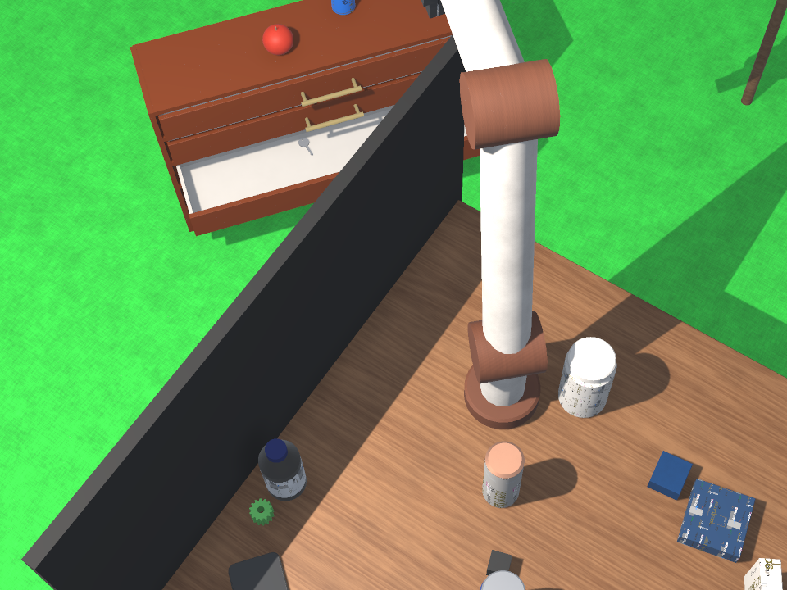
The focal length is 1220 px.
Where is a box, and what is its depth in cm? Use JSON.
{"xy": [716, 520], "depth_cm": 169.5}
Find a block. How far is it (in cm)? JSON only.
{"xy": [670, 475], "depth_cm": 173.0}
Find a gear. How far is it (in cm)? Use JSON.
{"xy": [260, 508], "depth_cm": 174.1}
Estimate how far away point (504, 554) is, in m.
1.68
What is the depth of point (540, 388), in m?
1.80
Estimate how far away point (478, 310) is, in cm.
189.5
